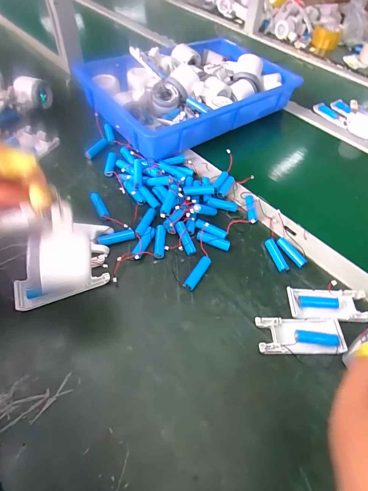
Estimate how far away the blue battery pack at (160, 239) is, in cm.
41.1
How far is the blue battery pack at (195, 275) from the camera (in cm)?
38.7
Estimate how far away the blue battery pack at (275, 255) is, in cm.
41.9
